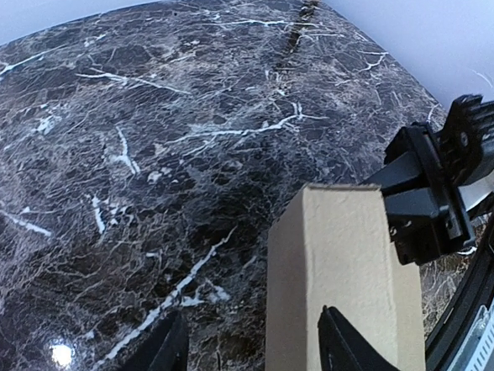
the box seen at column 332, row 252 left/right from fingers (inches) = right: 1.6
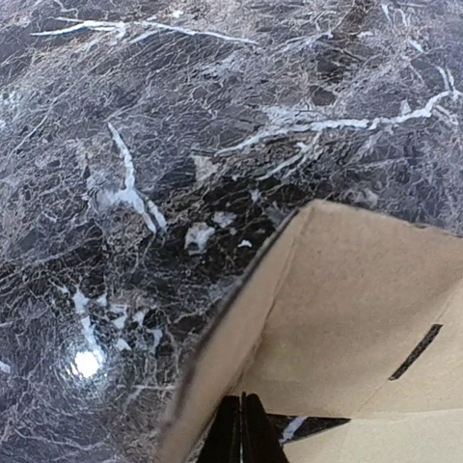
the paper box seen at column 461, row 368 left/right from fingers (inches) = right: 5.1
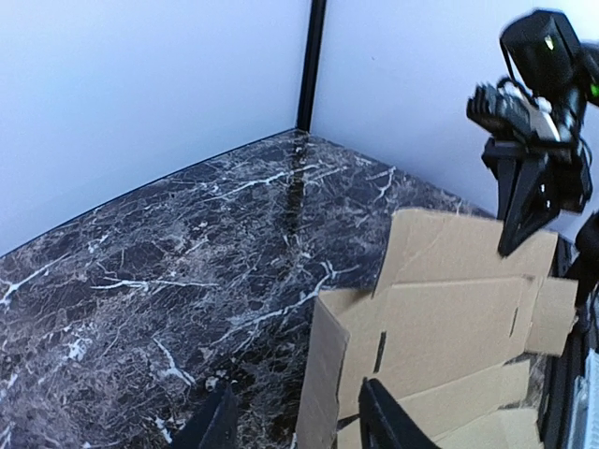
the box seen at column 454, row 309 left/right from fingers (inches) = right: 4.6
